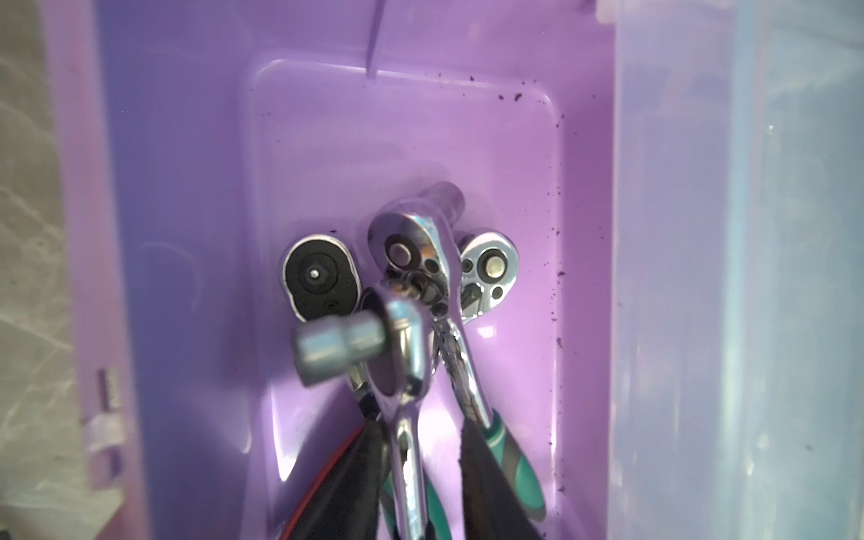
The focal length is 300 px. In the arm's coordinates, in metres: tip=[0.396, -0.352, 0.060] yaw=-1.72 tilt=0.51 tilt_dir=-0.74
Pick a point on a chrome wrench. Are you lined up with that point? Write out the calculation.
Chrome wrench: pixel (406, 356)
Where the gripper would land: (418, 439)
Error right in the image ≈ -0.006 m
Error up in the image ≈ 0.028 m
Image right, in the arm's axes = (cos(yaw), sin(yaw)) = (cos(-1.72), sin(-1.72)) = (-0.149, -0.989)
Image up, in the arm's axes = (-sin(yaw), cos(yaw)) = (0.989, -0.149)
Move = error right × image right + error up × image up = -0.006 × (-0.149, -0.989) + 0.028 × (0.989, -0.149) = (0.029, 0.002) m
New position = tip + move = (0.396, -0.352) + (0.029, 0.002) = (0.425, -0.350) m
Distance to move = √(0.029² + 0.002²) = 0.029 m
Lined up (within 0.02 m)? 0.029 ≥ 0.02, so no
